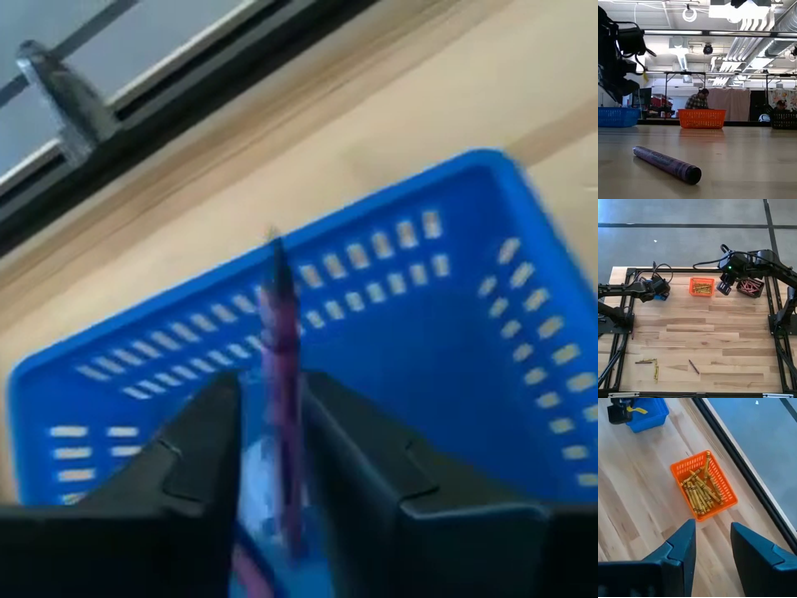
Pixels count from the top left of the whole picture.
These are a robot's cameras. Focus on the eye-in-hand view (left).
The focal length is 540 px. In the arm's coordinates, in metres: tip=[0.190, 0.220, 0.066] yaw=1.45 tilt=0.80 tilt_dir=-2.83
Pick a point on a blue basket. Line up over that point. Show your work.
Blue basket: pixel (471, 299)
Going straight down, the gripper lands at: (350, 438)
Gap right in the image ≈ 0.042 m
Gap up in the image ≈ 0.038 m
Image right, in the arm's axes = (cos(yaw), sin(yaw)) = (cos(1.45), sin(1.45)) = (0.121, 0.993)
Image up, in the arm's axes = (-sin(yaw), cos(yaw)) = (-0.993, 0.121)
Move = gap right * image right + gap up * image up = 0.042 * (0.121, 0.993) + 0.038 * (-0.993, 0.121) = (-0.033, 0.046) m
Goal = tip + move = (0.190, 0.220) + (-0.033, 0.046) = (0.157, 0.266) m
Length of the move = sqrt((-0.033)^2 + 0.046^2) = 0.057 m
Lined up to begin with (within 0.02 m)? 0.057 >= 0.02, so no
